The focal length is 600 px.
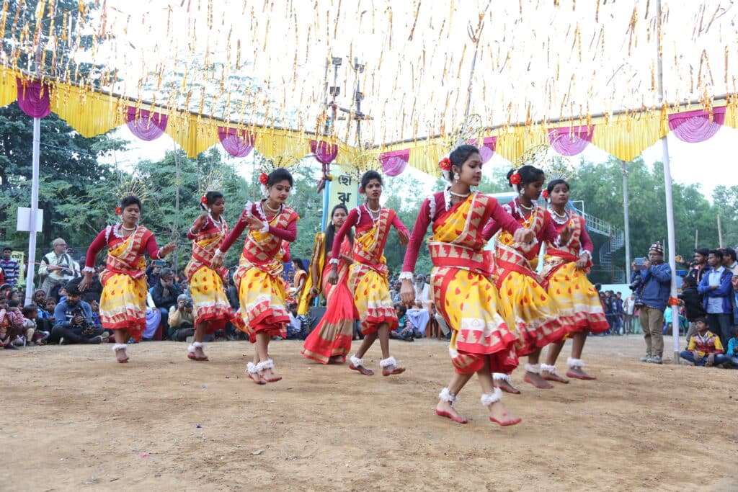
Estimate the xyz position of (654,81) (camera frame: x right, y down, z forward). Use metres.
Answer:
(3.98, -2.30, 8.44)

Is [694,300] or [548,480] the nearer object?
[548,480]

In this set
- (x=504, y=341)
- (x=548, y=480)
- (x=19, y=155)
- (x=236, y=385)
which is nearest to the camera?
(x=548, y=480)

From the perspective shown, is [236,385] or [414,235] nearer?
[414,235]

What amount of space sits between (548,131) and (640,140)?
5.47ft

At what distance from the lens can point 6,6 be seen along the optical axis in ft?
28.6

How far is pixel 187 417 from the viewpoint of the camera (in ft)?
12.8

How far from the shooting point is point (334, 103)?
13281 millimetres

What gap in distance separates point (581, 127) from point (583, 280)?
5.66m

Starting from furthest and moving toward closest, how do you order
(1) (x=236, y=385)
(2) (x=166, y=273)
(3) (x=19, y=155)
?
(3) (x=19, y=155) > (2) (x=166, y=273) > (1) (x=236, y=385)

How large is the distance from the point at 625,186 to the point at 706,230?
15.8 meters

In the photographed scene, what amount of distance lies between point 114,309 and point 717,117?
877cm

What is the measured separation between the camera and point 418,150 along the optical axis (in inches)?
527

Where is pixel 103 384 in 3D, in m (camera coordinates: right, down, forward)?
(-2.31, 1.20, 5.25)

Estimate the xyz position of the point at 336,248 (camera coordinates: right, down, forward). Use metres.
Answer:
(-0.31, 0.02, 5.88)

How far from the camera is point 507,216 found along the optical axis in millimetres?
3982

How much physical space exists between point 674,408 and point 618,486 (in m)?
2.37

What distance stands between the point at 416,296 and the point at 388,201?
29967mm

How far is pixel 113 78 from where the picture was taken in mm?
10203

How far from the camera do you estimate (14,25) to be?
8.52 meters

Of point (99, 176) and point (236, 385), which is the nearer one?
point (236, 385)

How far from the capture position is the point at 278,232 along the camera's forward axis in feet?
17.5

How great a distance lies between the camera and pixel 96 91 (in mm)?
10406
